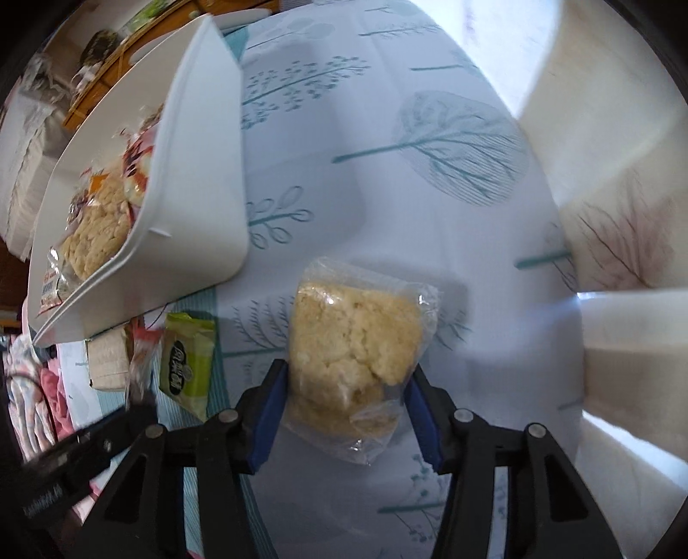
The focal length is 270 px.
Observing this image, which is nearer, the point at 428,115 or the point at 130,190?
the point at 130,190

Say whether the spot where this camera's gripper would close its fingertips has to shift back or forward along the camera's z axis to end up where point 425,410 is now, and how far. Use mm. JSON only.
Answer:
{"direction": "back", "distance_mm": 46}

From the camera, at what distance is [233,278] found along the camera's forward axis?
0.162 metres

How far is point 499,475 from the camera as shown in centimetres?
11.3

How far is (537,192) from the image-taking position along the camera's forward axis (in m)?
0.128

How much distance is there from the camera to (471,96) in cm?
14.2

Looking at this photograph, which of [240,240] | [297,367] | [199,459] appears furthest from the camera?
[240,240]

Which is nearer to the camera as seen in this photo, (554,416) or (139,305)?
(554,416)

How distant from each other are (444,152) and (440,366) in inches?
5.17

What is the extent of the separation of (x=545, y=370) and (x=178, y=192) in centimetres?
20.7

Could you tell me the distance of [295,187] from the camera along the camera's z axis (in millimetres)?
159

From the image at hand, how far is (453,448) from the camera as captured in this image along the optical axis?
0.065 m

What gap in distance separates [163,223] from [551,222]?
20.5 centimetres

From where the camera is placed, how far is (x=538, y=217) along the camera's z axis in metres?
0.127

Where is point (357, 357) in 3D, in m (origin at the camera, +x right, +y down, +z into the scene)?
(0.005, 0.026, 0.108)

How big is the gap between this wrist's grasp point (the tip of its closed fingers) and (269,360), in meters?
0.052

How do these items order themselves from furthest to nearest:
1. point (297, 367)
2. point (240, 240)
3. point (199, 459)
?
point (240, 240)
point (297, 367)
point (199, 459)

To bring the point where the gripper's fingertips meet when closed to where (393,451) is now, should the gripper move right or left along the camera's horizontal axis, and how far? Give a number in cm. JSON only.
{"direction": "right", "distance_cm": 2.7}

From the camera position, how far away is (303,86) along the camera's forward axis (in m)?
0.170

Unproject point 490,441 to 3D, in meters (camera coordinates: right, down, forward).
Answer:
(0.043, 0.043, 0.060)

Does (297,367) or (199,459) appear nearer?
(199,459)

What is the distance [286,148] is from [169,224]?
11.6cm

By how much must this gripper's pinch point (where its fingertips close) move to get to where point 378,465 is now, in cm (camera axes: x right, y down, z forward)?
(1.8, 6.5, 0.3)

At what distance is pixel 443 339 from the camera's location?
134 millimetres

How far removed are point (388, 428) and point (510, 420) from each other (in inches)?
2.99

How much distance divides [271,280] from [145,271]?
7.6 centimetres

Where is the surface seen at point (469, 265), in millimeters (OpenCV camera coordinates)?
(69, -17, 134)
